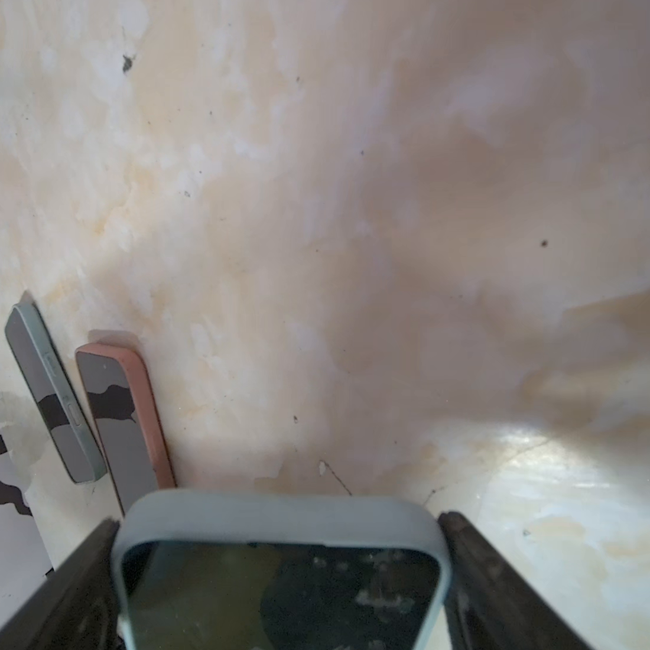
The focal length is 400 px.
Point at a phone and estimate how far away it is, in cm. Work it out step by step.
Pixel: (27, 334)
Endpoints: (13, 306), (92, 481)
Size in pixels = √((92 − 13)² + (481 − 306)²) = 192 px
Real size ≈ 14.7 cm
Distance from the camera = focal length × real size / size in pixels = 400 × 14.7 / 192 = 30.6 cm
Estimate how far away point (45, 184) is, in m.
0.25
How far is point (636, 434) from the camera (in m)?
0.09
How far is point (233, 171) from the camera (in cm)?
15.0
